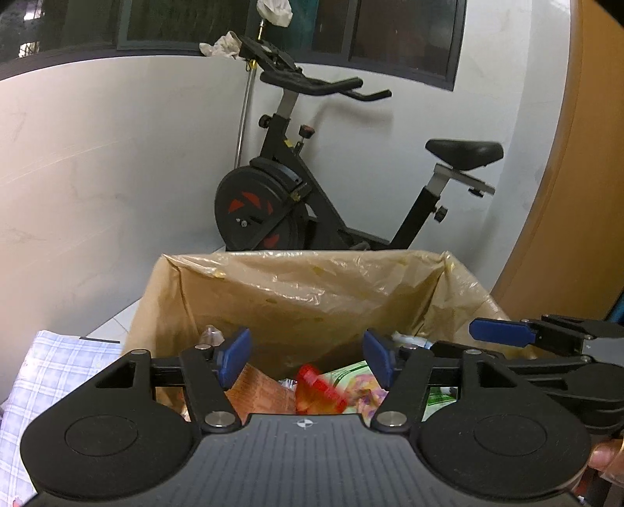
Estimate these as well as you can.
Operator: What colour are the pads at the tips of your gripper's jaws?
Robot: Blue
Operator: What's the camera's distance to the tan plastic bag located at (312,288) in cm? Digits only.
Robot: 25.4
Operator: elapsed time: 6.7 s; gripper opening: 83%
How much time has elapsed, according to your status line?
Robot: 6.7 s
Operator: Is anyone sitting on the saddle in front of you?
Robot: No, the saddle is empty.
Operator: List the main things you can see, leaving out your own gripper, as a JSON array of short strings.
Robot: ["exercise bike", "bin lined with a tan plastic bag", "crumpled wrappers", "checked cloth", "window", "white wall"]
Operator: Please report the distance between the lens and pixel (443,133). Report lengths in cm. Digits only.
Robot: 90.8
